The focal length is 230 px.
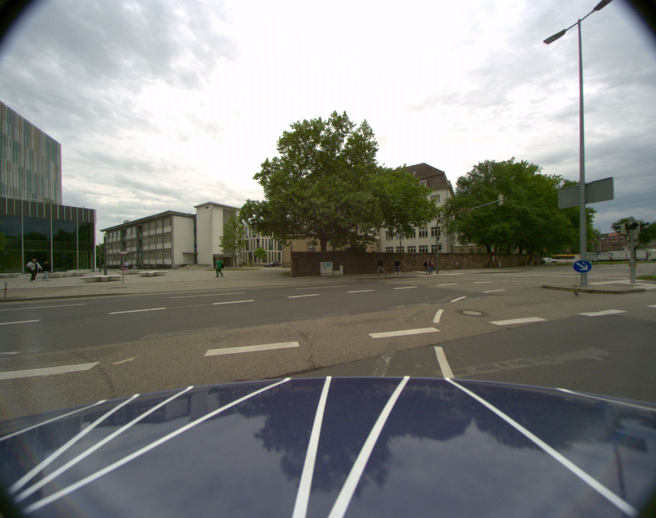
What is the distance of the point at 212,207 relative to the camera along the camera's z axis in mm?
44547

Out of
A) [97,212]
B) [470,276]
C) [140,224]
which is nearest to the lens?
[470,276]

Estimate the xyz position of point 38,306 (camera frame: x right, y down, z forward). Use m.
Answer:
(-12.59, 1.93, 9.97)

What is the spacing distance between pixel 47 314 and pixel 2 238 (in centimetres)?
2021

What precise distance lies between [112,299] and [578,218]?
185ft

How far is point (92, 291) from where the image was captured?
13.8 m

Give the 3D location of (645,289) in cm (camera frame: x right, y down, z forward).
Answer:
(1379, 120, 1005)

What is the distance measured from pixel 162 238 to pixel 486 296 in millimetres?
56732

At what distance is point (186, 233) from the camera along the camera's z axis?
154ft

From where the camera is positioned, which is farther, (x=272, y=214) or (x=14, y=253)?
(x=14, y=253)

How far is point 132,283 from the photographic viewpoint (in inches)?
686

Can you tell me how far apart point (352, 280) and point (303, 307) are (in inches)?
420

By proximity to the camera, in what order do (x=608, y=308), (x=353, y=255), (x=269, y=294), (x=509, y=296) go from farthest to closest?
1. (x=353, y=255)
2. (x=269, y=294)
3. (x=509, y=296)
4. (x=608, y=308)

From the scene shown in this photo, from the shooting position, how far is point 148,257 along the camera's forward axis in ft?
169

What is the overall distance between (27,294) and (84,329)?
498 inches

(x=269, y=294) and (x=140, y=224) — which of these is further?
(x=140, y=224)

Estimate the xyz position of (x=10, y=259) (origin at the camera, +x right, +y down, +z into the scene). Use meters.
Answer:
(-42.03, -0.26, 30.35)

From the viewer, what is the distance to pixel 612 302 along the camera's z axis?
301 inches

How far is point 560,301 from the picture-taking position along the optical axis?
7.76 metres

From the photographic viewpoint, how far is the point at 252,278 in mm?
20625

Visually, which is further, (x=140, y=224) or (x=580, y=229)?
(x=140, y=224)

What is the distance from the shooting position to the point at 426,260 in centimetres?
2414

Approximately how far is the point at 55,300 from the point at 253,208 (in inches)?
574
